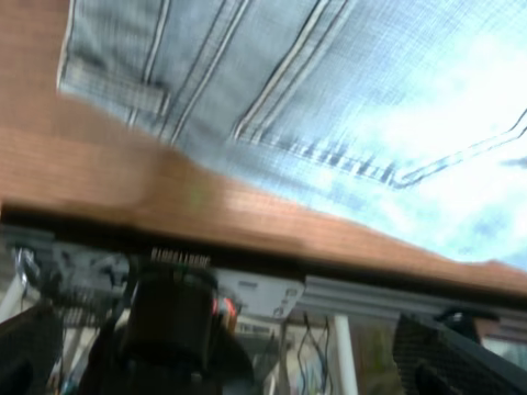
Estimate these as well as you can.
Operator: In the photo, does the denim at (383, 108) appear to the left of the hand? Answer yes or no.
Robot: No
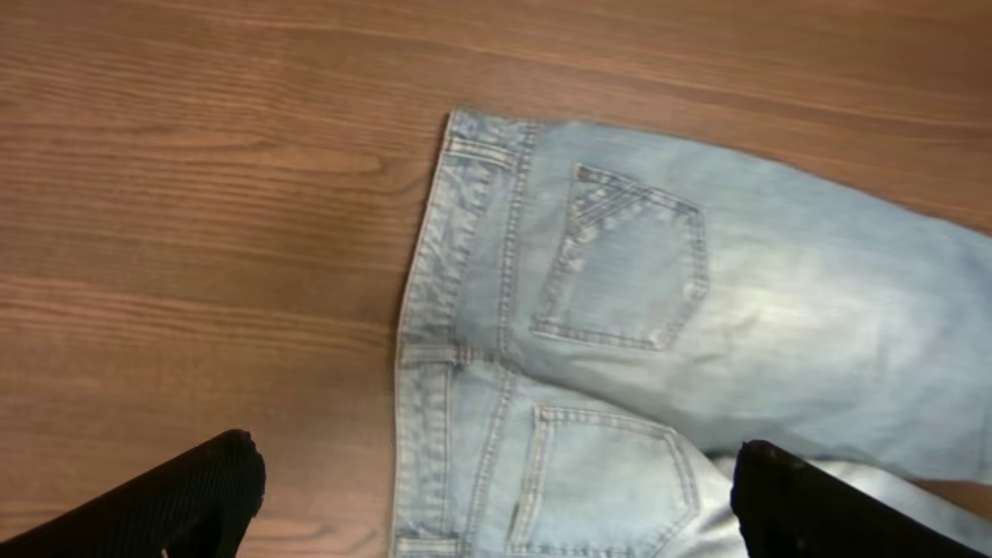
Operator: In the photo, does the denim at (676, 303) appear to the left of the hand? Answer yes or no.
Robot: No
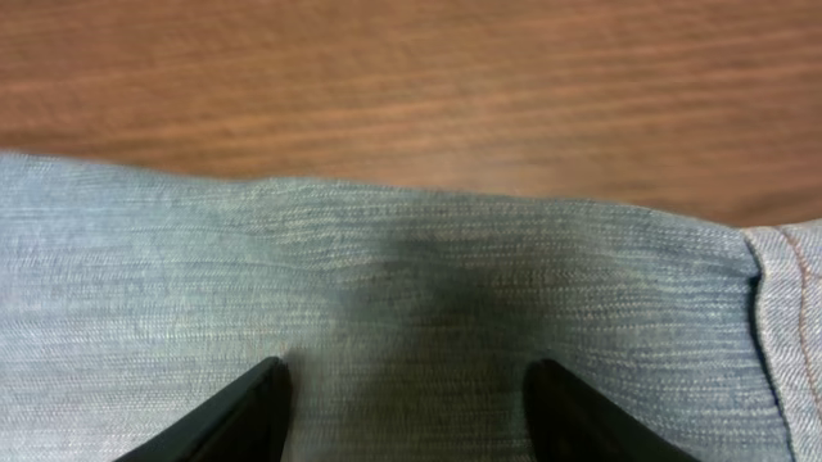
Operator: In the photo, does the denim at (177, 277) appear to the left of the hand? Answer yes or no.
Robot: Yes
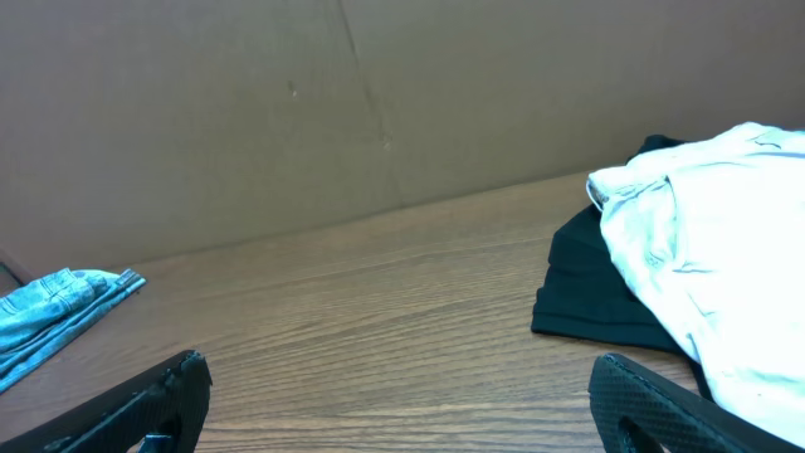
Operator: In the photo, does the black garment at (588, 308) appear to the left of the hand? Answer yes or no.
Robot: No
